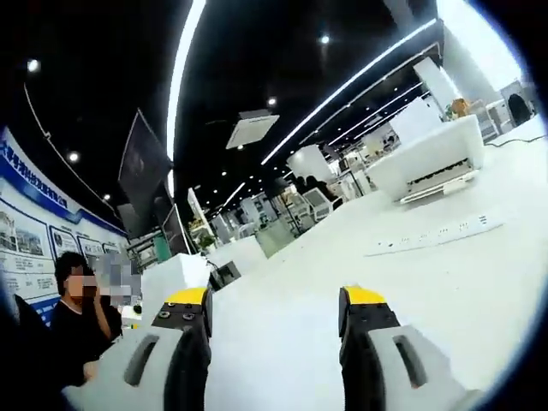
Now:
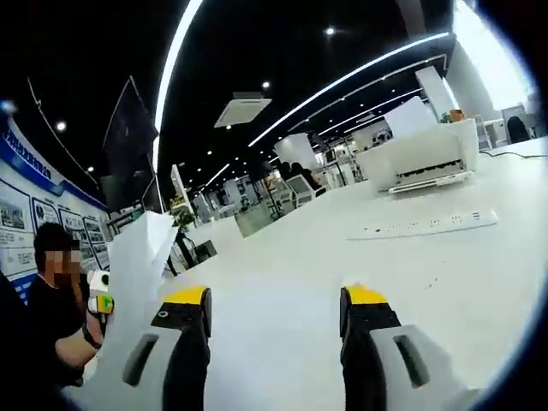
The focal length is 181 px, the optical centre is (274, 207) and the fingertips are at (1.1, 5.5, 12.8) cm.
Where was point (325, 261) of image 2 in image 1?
[345, 278]
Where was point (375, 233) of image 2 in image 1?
[389, 247]
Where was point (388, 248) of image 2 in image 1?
[401, 262]
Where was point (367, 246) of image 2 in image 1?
[382, 260]
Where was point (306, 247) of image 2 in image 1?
[326, 264]
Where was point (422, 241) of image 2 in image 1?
[432, 252]
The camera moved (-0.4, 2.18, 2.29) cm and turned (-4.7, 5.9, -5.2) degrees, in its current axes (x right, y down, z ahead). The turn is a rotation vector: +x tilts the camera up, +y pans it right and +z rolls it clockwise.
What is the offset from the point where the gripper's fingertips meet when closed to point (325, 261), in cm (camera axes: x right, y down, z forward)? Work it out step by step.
Match in image 1: (345, 278)
Lens distortion: too large to triangulate
Estimated depth ≈ 28.3 cm
Right of the camera ≈ 8.5 cm
Down from the camera ≈ 8.9 cm
From the fingertips = (right, down, depth) - fingertips = (8.5, 8.9, 28.3) - (1.1, 5.5, 12.8) = (7.4, 3.4, 15.5) cm
Would closing now pinch that exact spot? no
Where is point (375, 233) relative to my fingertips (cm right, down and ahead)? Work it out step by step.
Match in image 1: (389, 247)
Lens distortion: too large to triangulate
Estimated depth ≈ 29.4 cm
Right of the camera ≈ 18.5 cm
Down from the camera ≈ 4.7 cm
From the fingertips = (right, down, depth) - fingertips = (18.5, 4.7, 29.4) - (1.1, 5.5, 12.8) = (17.4, -0.8, 16.6) cm
Would closing now pinch that exact spot? no
